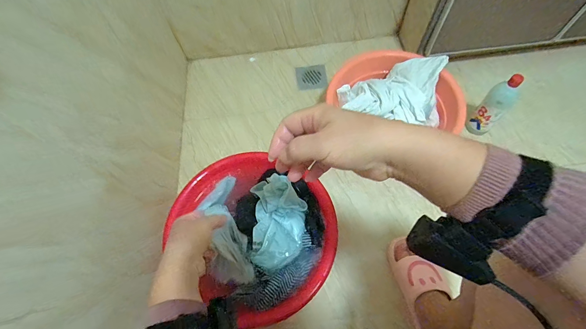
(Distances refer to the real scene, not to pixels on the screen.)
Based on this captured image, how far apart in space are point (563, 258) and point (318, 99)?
76.8 centimetres

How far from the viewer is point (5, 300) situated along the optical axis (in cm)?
33.6

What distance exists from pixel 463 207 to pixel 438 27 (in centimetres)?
72.0

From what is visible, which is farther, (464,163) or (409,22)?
(409,22)

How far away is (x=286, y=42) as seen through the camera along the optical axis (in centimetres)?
99.2

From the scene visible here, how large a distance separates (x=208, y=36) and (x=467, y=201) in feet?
3.12

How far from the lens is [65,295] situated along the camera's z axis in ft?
1.36

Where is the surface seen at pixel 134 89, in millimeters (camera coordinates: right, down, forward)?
(-359, -171, 667)

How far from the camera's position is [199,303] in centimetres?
36.7

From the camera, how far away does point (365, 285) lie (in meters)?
0.67

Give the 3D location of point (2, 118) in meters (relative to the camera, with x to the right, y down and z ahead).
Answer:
(-0.347, -0.055, 0.353)

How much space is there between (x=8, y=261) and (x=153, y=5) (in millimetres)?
723

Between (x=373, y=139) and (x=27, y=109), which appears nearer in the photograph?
(x=373, y=139)

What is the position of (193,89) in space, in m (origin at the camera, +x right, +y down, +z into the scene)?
(-0.318, -0.242, 0.947)

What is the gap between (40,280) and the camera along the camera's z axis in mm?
383

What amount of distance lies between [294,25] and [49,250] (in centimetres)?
84.7

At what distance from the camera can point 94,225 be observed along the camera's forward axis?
19.34 inches

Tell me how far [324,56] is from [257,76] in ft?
0.76

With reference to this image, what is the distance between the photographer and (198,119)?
89.5 cm

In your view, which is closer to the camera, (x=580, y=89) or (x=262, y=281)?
(x=262, y=281)

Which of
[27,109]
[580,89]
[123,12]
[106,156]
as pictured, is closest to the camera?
[27,109]

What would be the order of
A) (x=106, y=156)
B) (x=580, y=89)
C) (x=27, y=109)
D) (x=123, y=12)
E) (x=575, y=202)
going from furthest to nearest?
(x=580, y=89) → (x=123, y=12) → (x=106, y=156) → (x=27, y=109) → (x=575, y=202)

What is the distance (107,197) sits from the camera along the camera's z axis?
0.53 meters
